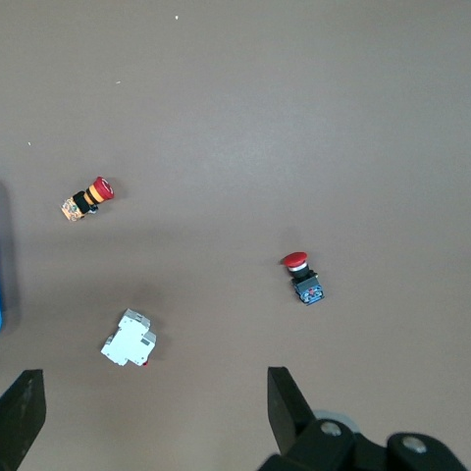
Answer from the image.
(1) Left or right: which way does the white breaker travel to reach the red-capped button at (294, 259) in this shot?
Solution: Right
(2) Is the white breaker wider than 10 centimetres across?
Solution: No
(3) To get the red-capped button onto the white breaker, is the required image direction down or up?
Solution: Down
